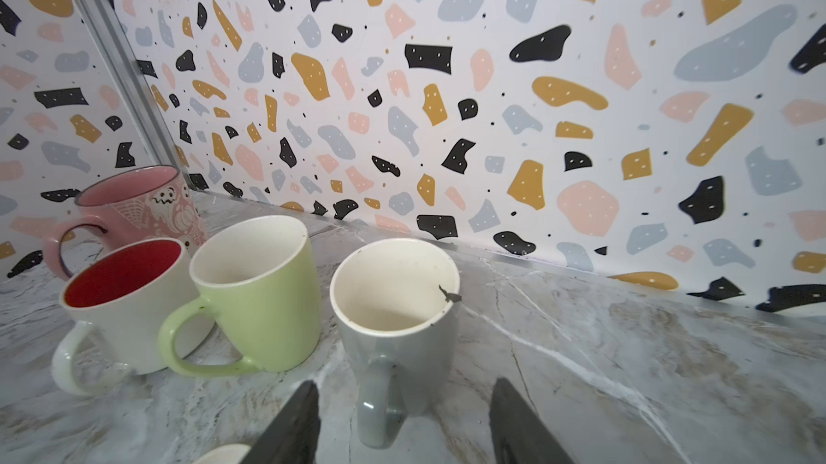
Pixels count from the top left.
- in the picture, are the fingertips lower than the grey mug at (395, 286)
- yes
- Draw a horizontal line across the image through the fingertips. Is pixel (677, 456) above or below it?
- below
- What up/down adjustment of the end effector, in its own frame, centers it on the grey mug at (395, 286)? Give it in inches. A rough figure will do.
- down by 2 in
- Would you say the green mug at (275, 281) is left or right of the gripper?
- left
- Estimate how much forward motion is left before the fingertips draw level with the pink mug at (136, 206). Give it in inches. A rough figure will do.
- 8 in
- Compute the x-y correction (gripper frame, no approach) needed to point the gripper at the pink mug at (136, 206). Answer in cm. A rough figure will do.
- left by 25 cm, down by 3 cm
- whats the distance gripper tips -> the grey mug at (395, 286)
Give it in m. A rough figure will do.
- 0.13 m
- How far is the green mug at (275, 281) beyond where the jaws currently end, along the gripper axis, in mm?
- 107 mm
